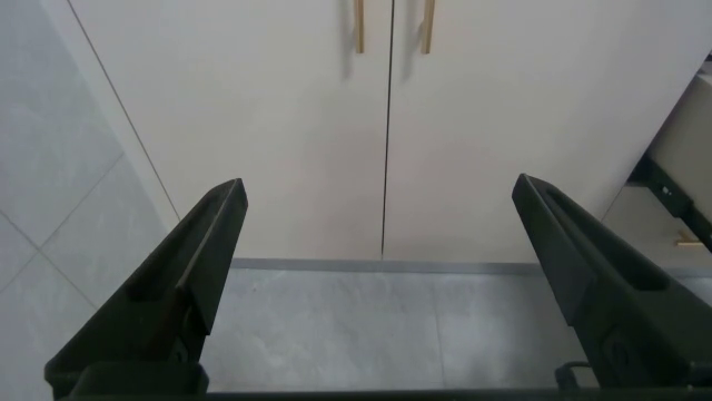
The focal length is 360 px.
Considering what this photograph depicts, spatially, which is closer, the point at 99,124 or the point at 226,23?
the point at 226,23

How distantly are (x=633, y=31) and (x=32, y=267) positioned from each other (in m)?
0.74

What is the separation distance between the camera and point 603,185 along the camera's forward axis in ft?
1.88

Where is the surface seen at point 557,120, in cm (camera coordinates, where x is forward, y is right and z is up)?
(49.6, 27.4, 11.4)

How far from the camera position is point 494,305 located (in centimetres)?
75.6

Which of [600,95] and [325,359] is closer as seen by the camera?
[600,95]

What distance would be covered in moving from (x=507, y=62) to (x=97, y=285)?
63.1 cm

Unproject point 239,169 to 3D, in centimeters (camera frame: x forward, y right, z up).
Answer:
(57.7, -18.4, 5.5)

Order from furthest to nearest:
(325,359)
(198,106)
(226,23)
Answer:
(325,359) → (198,106) → (226,23)

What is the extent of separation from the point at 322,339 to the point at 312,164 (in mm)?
357

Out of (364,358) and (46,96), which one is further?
(364,358)

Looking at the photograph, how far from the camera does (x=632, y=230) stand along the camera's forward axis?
25.11 inches

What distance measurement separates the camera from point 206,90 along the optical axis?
19.10 inches

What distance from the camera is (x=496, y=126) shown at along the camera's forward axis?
507 mm

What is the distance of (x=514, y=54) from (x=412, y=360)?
53.6 centimetres

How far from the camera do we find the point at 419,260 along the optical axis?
2.397 feet

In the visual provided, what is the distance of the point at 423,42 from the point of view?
0.42m

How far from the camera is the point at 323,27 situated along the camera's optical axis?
1.388 feet

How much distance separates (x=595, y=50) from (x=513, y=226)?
313 millimetres

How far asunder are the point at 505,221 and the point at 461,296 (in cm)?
21.7

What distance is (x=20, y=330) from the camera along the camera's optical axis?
16.30 inches

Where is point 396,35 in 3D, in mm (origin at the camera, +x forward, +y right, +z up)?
(426, 47, 198)

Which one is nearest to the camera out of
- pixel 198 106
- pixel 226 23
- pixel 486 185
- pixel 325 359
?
pixel 226 23
